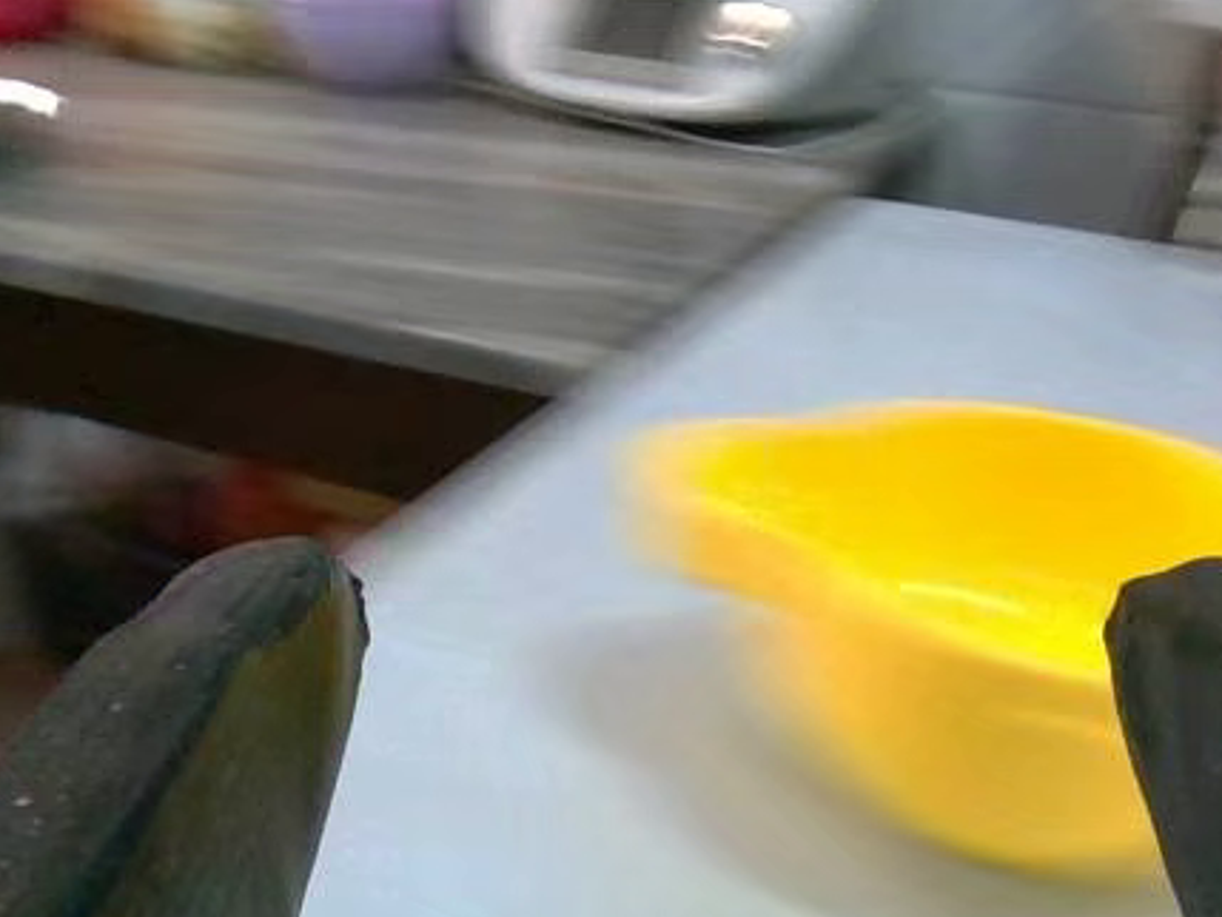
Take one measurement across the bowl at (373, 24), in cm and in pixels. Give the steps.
Physical span: about 12.6 cm
Edge pixels: (280, 24), (454, 24)
Span in pixels = 454 - 280 = 174 px
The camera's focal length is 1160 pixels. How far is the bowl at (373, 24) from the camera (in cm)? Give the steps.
Distance = focal length * physical span / span in pixels = 1160 * 12.6 / 174 = 84.0 cm
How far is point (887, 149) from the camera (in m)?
0.828
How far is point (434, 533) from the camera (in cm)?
30.4
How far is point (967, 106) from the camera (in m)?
1.000
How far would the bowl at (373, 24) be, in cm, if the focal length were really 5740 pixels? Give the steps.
Distance = focal length * physical span / span in pixels = 5740 * 12.6 / 174 = 415.7 cm
